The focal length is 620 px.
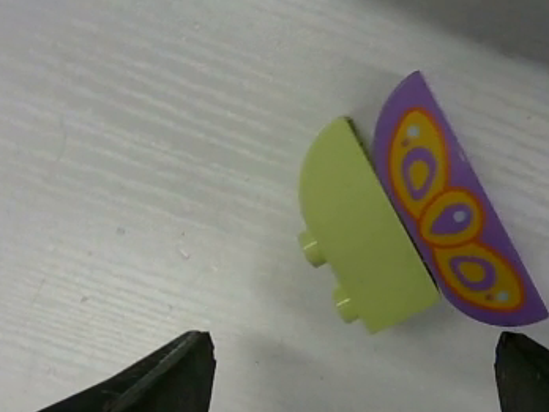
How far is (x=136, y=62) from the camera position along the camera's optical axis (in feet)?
0.565

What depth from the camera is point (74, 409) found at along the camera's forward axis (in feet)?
0.324

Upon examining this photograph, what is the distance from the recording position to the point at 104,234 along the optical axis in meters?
0.181

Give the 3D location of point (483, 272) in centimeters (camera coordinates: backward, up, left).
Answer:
(-13.7, -1.5, -4.8)

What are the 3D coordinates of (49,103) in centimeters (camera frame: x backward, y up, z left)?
(-17.8, 2.7, 6.0)

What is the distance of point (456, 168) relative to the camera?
135mm

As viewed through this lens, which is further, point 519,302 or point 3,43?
point 3,43

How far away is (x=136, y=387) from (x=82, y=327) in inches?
3.33

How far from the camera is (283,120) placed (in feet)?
0.551

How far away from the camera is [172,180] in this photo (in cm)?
17.5

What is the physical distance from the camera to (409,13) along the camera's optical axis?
15.9 cm

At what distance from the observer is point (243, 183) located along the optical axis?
0.172m

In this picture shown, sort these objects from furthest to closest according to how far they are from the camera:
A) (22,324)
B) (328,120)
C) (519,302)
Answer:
1. (22,324)
2. (328,120)
3. (519,302)

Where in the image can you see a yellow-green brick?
(360, 234)

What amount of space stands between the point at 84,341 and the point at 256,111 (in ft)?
0.276

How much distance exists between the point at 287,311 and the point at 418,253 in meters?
0.048

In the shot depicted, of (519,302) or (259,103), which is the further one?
(259,103)

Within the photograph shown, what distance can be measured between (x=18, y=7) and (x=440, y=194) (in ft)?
0.396
